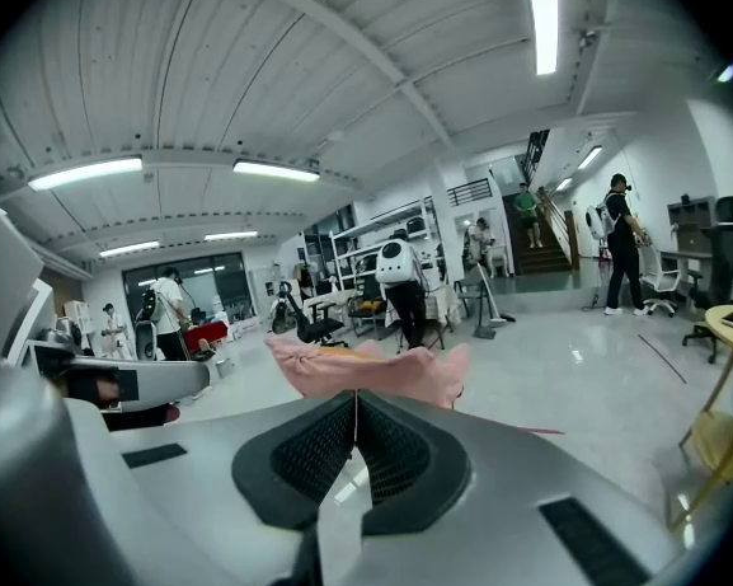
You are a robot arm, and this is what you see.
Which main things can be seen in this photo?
The photo shows a gripper, a pink cloth, several people, some wearing backpacks, office chairs, shelves, a staircase and ceiling lights.
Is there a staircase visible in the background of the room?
Yes, there is.
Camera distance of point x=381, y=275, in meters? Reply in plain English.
The estimated depth of point x=381, y=275 from the camera is 1.66 m.
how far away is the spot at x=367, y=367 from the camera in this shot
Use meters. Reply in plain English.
From where the picture was taken, the spot at x=367, y=367 is about 0.36 m away.
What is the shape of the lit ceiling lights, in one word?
Rectangular
